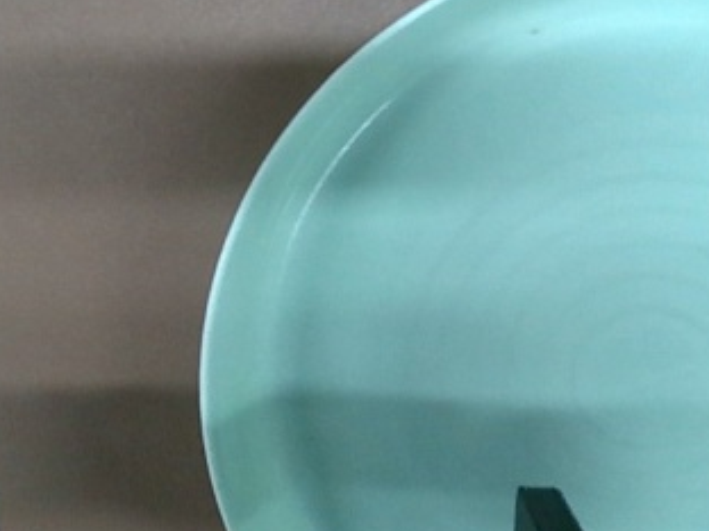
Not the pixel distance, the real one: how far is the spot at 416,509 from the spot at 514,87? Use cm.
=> 9.7
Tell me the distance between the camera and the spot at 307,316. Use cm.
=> 19.3
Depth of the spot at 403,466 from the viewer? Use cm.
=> 20.3
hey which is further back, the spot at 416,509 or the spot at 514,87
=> spot at 416,509
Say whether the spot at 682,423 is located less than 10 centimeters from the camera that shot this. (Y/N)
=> N.
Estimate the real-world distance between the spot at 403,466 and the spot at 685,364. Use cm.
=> 6.5
